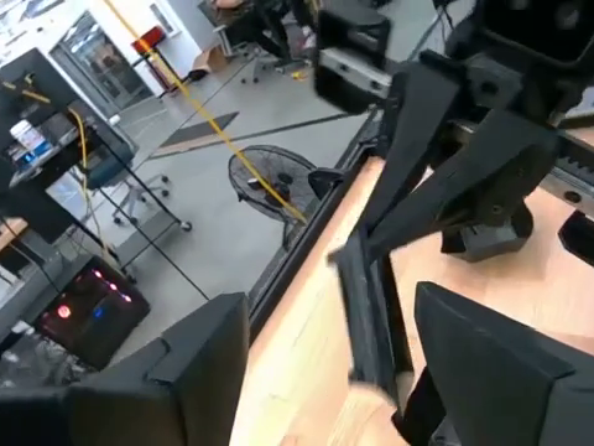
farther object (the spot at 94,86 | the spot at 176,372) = the spot at 94,86
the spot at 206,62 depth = 632 centimeters
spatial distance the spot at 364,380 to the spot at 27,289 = 277 centimeters
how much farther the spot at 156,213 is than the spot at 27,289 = 125 centimeters
